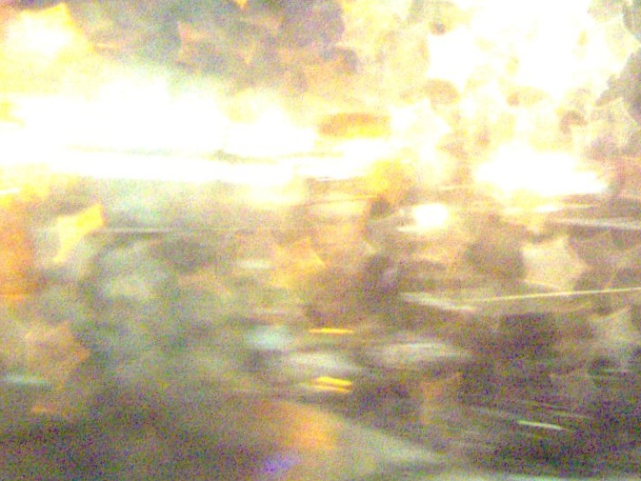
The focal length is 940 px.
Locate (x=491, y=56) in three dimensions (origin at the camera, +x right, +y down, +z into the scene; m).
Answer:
(2.36, -2.42, 12.56)

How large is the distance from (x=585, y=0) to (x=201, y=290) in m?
40.4

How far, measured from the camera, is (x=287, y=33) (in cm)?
3396

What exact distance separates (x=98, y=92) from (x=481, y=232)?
18632mm

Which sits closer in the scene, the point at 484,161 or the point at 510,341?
the point at 510,341

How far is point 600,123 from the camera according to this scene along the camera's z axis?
56.8 metres

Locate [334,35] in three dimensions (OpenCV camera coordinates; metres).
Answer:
(0.64, -8.11, 38.31)

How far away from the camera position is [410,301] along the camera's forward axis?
9.52 m

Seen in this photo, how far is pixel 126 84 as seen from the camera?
98.2ft

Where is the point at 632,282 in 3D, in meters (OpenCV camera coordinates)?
(5.15, 0.68, 15.07)

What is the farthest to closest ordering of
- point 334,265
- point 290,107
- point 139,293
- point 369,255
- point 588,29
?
point 588,29
point 290,107
point 334,265
point 369,255
point 139,293

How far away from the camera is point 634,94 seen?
71.1m

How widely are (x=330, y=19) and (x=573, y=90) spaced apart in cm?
1387

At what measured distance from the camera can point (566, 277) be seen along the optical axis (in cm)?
1468

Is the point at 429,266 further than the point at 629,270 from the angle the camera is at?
No

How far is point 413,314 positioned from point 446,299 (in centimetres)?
52

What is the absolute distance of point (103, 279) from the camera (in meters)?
7.52

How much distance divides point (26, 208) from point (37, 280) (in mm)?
2767

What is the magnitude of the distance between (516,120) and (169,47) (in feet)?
72.1

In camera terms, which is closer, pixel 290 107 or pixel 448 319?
pixel 448 319

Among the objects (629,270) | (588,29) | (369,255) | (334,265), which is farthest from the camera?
(588,29)

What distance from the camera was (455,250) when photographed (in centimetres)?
1212

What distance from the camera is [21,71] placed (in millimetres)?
29811
